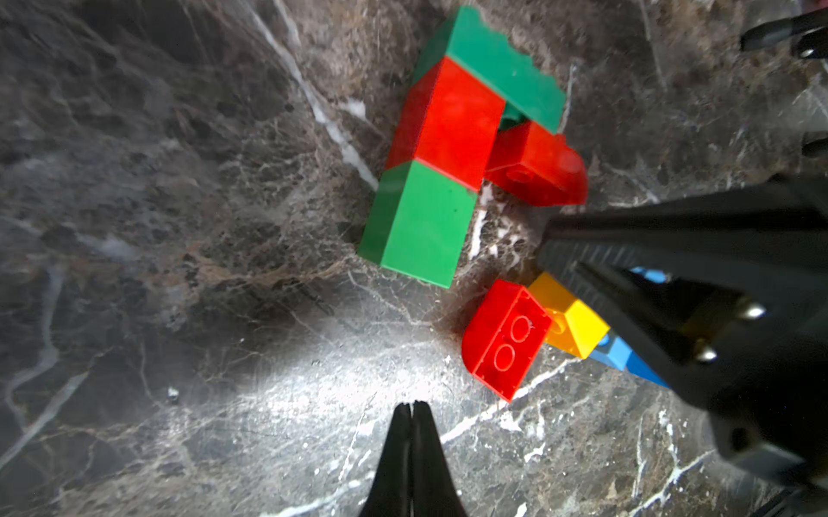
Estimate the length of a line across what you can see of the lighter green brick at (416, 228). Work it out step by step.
Physical size ≈ 3.8 cm
Endpoints: (402, 273), (435, 171)
Apparent size = √((435 - 402)² + (273 - 171)²) = 107 px
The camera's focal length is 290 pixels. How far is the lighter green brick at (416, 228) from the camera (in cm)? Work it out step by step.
Depth = focal length × physical size / apparent size = 290 × 3.8 / 107 = 10.3 cm
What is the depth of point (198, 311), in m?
0.108
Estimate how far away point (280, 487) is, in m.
0.126
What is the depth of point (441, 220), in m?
0.112
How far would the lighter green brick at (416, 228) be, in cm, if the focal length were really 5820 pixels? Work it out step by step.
Depth = focal length × physical size / apparent size = 5820 × 3.8 / 107 = 206.7 cm
